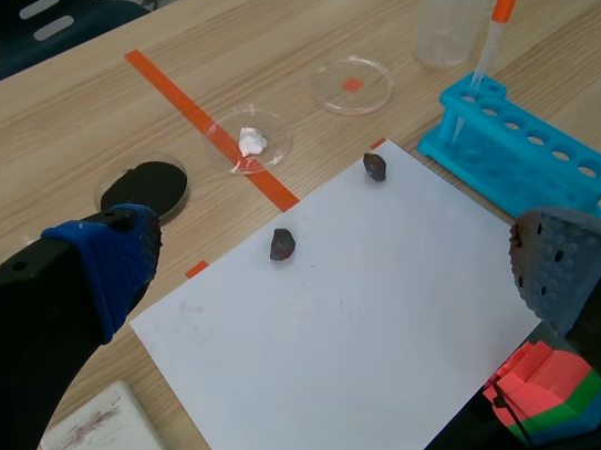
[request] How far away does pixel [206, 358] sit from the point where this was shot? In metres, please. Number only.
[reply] 0.323
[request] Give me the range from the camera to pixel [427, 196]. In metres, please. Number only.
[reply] 0.400
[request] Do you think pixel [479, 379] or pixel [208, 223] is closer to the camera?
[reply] pixel [479, 379]
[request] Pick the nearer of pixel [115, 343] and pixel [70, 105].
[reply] pixel [115, 343]
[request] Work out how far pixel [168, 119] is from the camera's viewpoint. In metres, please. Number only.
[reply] 0.473
